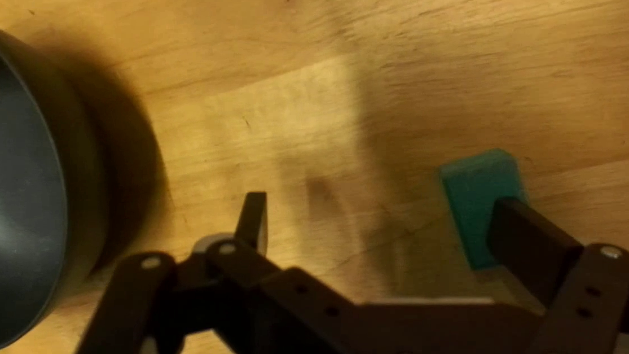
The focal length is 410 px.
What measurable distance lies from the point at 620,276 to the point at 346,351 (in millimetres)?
76

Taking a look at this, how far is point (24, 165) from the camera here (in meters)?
0.257

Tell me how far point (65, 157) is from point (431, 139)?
0.162m

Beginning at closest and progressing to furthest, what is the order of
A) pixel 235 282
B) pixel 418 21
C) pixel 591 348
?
pixel 591 348
pixel 235 282
pixel 418 21

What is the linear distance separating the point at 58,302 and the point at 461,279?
19.4cm

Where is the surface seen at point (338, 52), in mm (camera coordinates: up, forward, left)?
(59, 200, -11)

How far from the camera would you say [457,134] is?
19.0cm

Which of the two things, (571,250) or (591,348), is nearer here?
(591,348)

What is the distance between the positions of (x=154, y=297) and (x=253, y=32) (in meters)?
0.154

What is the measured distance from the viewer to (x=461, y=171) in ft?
0.551

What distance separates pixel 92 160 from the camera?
19.8 cm

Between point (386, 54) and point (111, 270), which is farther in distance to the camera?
point (111, 270)

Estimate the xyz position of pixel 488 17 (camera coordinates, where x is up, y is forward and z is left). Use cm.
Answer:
(6.9, 18.2, -7.5)

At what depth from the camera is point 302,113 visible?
0.680 ft

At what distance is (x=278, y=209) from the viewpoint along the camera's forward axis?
216mm

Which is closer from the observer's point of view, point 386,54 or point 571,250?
point 571,250

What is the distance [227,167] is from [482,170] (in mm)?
126

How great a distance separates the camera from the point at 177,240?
23.4 centimetres

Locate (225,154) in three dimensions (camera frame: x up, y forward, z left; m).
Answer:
(0.012, 0.220, 0.047)

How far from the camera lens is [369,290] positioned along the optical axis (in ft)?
0.687

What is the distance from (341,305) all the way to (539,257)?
0.265ft

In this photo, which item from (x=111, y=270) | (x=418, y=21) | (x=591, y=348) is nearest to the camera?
(x=591, y=348)

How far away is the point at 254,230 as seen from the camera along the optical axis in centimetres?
12.6
